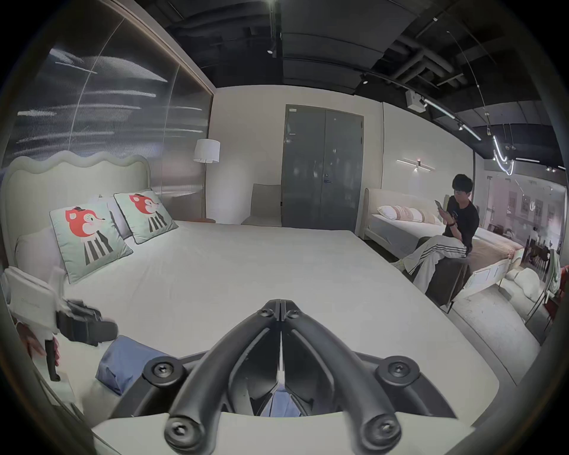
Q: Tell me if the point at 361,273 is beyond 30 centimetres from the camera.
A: yes
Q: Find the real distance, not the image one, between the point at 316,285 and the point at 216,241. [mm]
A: about 657 millimetres
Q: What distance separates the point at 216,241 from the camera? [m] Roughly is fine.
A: about 0.96 metres
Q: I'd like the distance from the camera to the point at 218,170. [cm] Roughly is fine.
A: about 270 centimetres
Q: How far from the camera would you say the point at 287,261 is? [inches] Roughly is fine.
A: about 31 inches
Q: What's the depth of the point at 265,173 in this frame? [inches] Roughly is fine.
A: about 109 inches
